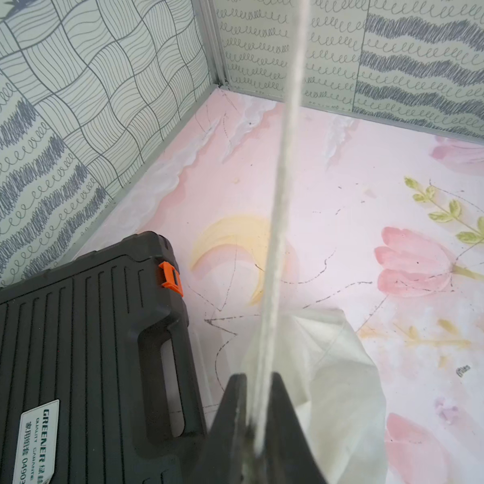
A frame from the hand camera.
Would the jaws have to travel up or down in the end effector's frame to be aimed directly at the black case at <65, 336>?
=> down
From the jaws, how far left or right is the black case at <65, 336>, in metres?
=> 0.220 metres left
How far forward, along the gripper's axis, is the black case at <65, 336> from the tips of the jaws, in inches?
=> 6.6 inches
